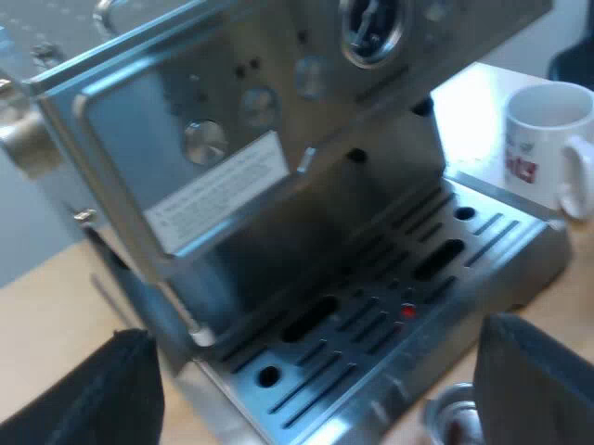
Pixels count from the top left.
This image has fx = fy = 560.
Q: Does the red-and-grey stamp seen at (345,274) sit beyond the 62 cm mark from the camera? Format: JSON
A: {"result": null}
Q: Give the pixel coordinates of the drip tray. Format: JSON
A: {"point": [371, 315]}
